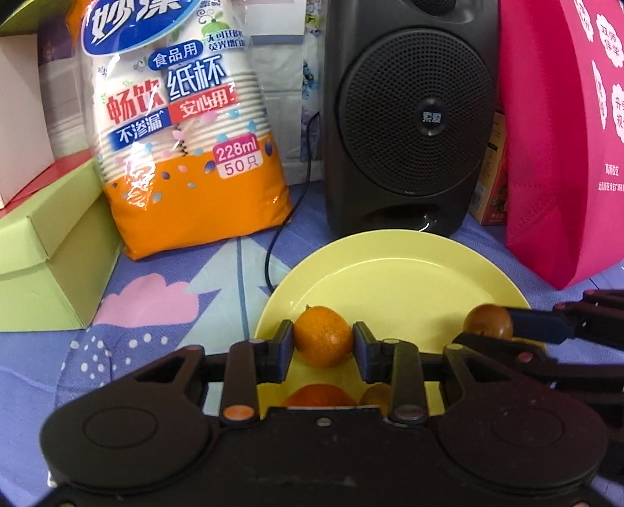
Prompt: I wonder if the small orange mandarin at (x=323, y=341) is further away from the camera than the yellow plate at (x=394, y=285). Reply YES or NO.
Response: NO

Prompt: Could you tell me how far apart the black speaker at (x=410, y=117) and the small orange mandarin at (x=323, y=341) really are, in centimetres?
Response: about 15 centimetres

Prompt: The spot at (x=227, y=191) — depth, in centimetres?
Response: about 20 centimetres

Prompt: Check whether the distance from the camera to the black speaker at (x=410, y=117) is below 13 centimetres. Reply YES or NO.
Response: NO

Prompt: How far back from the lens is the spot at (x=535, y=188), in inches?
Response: about 8 inches

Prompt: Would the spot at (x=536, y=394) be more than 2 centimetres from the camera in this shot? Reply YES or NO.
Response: YES

